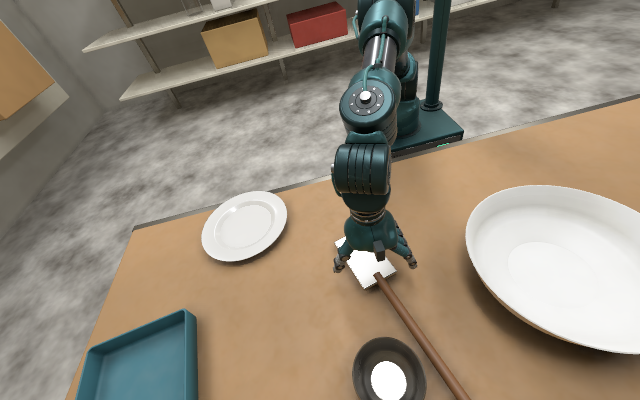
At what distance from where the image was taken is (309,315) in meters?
0.597

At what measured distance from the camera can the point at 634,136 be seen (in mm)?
768

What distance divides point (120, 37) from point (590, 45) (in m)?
4.738

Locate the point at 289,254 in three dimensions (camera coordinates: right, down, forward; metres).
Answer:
(-0.080, 0.143, 0.717)

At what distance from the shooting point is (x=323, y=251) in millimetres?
703

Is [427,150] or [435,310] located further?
[427,150]

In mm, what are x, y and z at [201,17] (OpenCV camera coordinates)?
(-1127, -1735, 2595)

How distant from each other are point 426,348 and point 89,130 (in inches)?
190.91

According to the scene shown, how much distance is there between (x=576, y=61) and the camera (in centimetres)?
264.4

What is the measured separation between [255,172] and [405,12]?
2052 mm

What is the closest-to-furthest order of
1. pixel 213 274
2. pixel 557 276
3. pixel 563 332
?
pixel 563 332, pixel 557 276, pixel 213 274

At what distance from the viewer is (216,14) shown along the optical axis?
2.596m

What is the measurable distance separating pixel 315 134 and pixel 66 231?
233.4 centimetres

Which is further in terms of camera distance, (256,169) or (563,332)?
(256,169)

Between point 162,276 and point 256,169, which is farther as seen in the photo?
point 256,169

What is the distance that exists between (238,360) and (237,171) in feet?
6.808

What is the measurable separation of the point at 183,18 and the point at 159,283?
3023 mm

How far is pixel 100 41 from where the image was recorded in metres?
2.746

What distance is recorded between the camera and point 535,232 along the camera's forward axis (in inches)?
24.15

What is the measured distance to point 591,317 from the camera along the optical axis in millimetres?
485

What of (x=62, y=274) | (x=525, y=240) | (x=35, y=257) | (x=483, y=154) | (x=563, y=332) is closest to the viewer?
(x=563, y=332)

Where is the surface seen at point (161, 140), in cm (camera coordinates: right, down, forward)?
(-183.8, -69.0, 316.5)

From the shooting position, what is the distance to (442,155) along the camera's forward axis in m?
0.863
